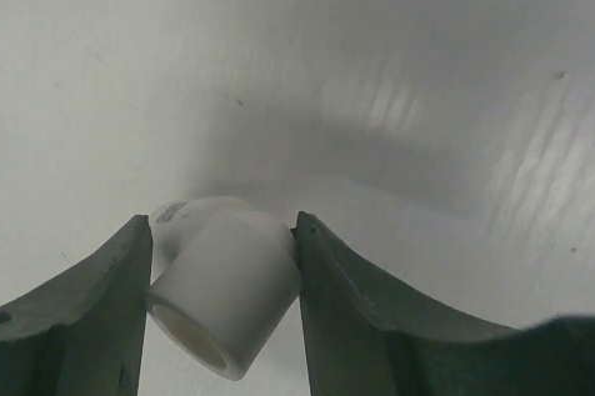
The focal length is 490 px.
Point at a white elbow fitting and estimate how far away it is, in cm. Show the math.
Pixel: (230, 284)
Opposite edges: (170, 336), (255, 210)
Size in pixels = sqrt((255 - 170)**2 + (336 - 210)**2) = 152 px
True size ~ 4.1 cm
Distance = focal length * true size / size in pixels = 490 * 4.1 / 152 = 13.2 cm
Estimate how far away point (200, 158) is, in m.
0.187
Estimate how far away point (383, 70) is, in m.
0.155
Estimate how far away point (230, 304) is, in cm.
12.0
